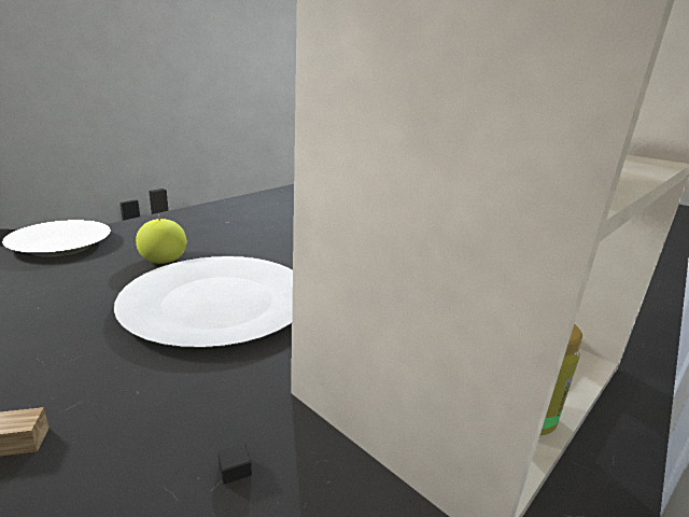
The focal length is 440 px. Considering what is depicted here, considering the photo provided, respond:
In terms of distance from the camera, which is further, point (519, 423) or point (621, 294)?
point (621, 294)

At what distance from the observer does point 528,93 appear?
22.1 cm

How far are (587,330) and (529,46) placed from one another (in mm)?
417

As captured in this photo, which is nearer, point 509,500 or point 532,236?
point 532,236

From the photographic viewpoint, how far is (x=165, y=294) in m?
0.614

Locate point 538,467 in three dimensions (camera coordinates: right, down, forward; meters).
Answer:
(0.163, 0.176, 0.367)

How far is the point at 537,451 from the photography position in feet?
1.257

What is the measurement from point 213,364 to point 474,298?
32.5cm

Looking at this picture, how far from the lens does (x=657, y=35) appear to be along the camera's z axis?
0.181 m

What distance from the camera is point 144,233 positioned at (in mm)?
679

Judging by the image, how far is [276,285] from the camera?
0.652m

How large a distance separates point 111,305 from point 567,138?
22.74 inches

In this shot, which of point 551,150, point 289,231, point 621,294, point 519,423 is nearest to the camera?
point 551,150

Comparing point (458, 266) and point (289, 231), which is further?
point (289, 231)

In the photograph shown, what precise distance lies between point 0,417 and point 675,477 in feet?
1.803

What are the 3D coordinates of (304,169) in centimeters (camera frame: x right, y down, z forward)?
(-3.2, -7.1, 35.2)

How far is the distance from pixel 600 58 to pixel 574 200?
0.212 feet

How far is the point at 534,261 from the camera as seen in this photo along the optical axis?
240 millimetres

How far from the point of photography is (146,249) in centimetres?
67.9

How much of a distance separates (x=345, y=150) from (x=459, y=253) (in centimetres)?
11.3

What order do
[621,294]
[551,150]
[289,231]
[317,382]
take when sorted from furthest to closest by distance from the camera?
[289,231] → [621,294] → [317,382] → [551,150]

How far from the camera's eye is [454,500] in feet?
1.071

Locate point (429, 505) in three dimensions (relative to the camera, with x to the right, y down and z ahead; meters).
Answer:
(0.066, 0.193, 0.342)
